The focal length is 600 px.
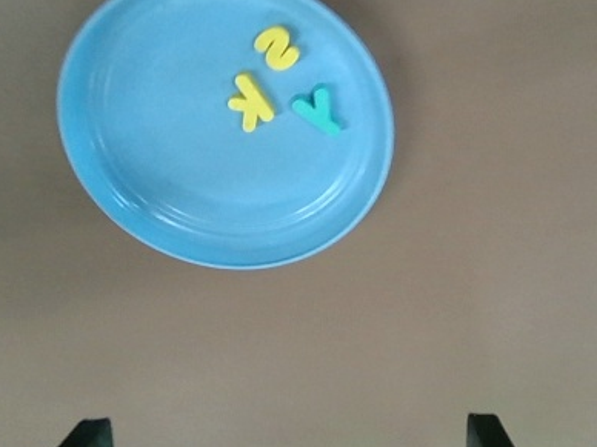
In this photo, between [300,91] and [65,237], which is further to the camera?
[65,237]

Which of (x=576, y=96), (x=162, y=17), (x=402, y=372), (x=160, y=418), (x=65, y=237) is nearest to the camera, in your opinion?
(x=162, y=17)

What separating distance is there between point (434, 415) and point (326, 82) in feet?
1.100

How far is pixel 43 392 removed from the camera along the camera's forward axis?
1.759 ft

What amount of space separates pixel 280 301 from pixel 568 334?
23.3 centimetres

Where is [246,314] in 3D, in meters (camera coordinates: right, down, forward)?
(-0.040, 0.070, 0.472)

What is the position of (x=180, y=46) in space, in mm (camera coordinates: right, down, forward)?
(-67, -102, 343)

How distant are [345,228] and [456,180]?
0.081 metres

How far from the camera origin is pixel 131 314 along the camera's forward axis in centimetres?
47.7

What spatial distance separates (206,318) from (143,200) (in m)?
0.121

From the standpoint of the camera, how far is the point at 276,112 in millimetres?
365

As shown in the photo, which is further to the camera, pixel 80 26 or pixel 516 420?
pixel 516 420

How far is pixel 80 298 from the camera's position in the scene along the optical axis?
46.9cm

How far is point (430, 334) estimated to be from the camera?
1.567 feet

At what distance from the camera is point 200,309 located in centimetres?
47.1

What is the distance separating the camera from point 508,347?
19.04 inches

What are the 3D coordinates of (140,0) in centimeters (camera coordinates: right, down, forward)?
(-8.5, -12.0, 32.1)

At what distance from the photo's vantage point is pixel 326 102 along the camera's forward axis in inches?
13.92

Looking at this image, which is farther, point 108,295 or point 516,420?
point 516,420

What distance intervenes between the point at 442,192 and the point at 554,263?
10.9cm

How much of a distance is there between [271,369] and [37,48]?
303 mm

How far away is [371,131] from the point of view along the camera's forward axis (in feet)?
1.183

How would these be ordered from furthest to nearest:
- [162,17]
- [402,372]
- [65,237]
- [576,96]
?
[402,372]
[65,237]
[576,96]
[162,17]
